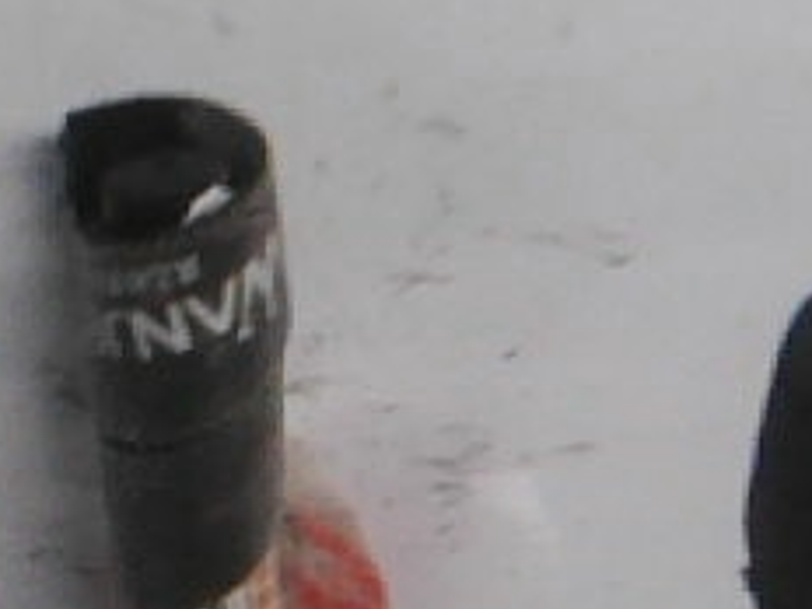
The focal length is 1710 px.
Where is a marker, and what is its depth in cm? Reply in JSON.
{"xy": [169, 176], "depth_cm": 16.0}
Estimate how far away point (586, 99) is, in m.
0.182
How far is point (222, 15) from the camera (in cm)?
17.5
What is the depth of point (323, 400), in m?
0.196
